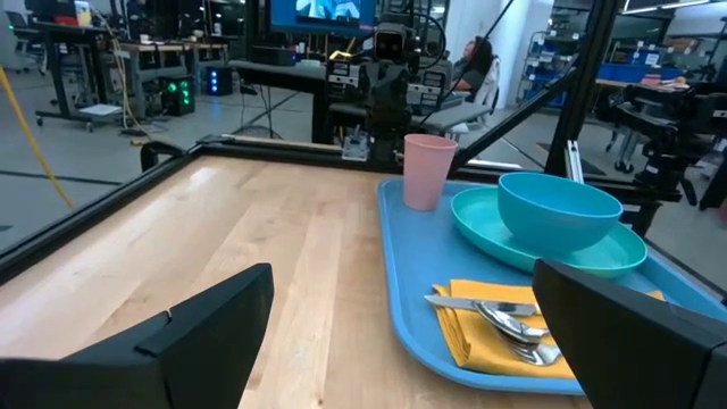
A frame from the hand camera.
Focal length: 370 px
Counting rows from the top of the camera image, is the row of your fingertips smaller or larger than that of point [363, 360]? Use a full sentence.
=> The row number is smaller for the fingertips.
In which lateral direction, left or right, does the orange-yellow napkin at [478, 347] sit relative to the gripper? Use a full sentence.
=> With respect to the fingers, the orange-yellow napkin is located on the right.
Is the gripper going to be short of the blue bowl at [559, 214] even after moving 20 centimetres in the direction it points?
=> Yes.
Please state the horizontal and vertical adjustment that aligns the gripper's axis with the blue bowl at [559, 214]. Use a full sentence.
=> The alignment correction needed for the blue bowl at [559, 214] in the gripper's frame is 22.0 centimetres right and 10.0 centimetres down.
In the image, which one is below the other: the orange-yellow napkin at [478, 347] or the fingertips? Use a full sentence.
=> In the image, the orange-yellow napkin at [478, 347] is below the fingertips.
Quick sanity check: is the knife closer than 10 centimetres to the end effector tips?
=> No.
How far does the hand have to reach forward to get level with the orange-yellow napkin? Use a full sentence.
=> Looking down the gripper's axis, the fingertips are behind the orange-yellow napkin by 15.4 centimetres.
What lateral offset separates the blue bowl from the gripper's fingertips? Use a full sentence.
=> The arm's lateral step to align the jaws with the blue bowl is 22.0 centimetres right.
